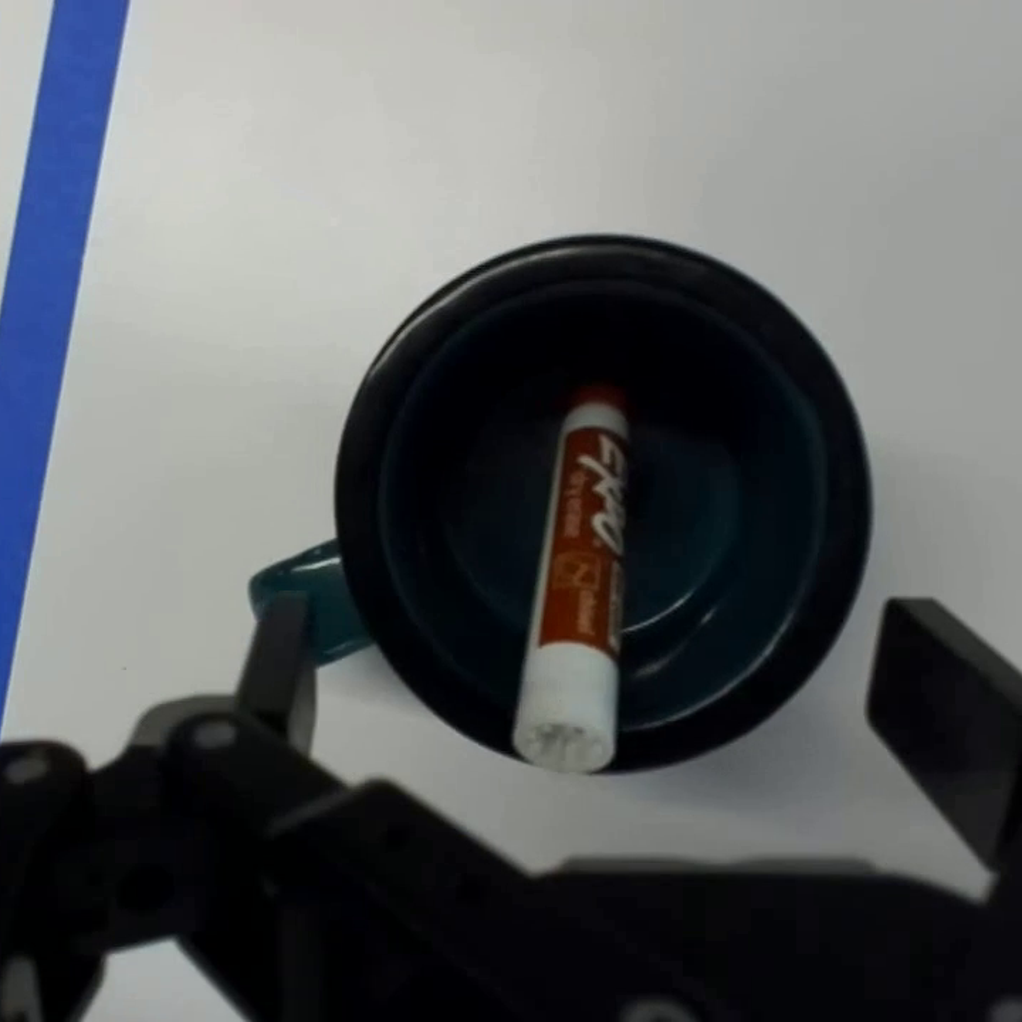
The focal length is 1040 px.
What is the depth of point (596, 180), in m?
0.28
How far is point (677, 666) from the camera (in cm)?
22.3
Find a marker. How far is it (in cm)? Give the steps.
Pixel: (584, 568)
Opposite edges: (538, 575), (624, 587)
Size in pixels = √((624 - 538)² + (587 - 575)²) = 87 px
True size ≈ 1.7 cm
Depth = focal length · true size / size in pixels = 1040 · 1.7 / 87 = 20.3 cm
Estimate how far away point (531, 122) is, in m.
0.29
